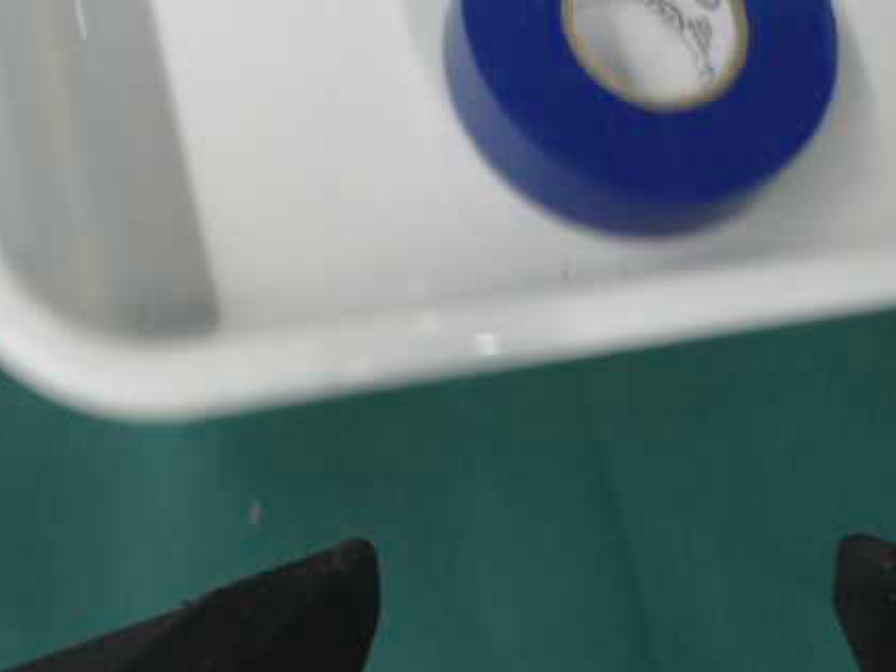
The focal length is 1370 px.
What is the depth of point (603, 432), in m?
0.264
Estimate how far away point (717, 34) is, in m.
0.266
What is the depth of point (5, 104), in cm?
21.6
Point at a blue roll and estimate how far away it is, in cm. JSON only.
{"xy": [643, 96], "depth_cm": 26.6}
